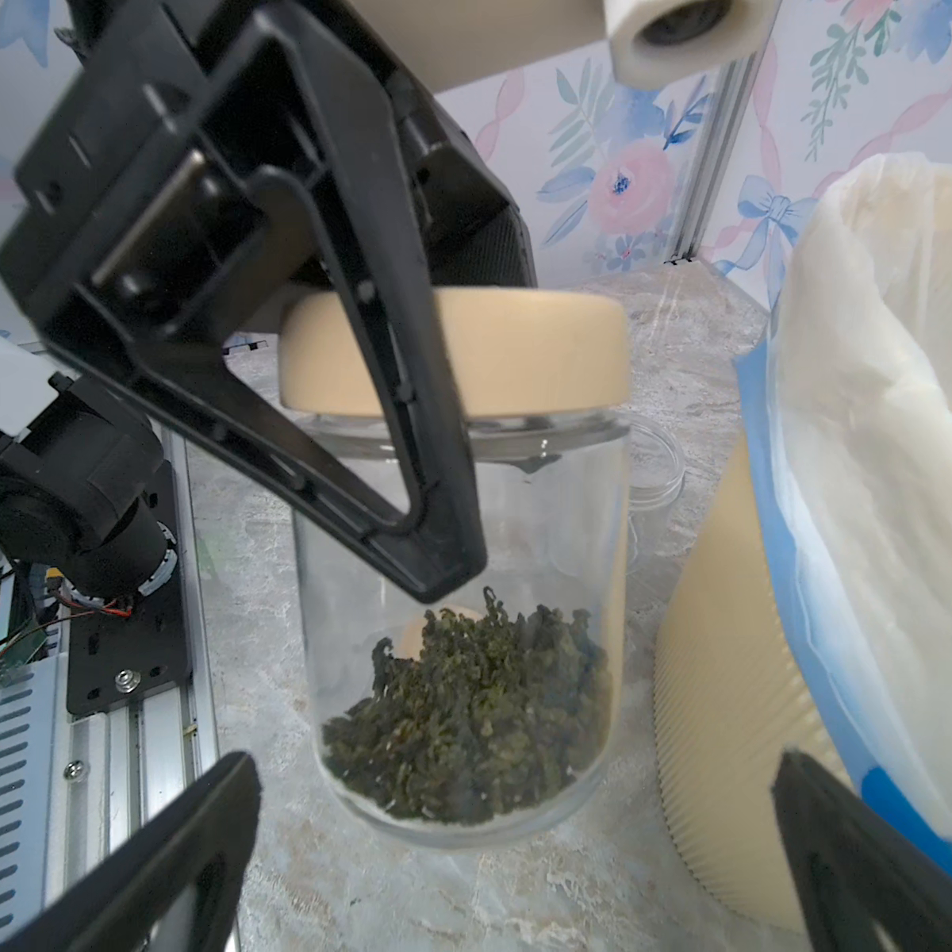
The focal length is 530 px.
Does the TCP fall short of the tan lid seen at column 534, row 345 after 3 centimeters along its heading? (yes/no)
Yes
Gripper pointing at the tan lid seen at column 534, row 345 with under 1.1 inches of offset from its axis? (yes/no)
No
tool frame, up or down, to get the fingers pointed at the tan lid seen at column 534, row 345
Up
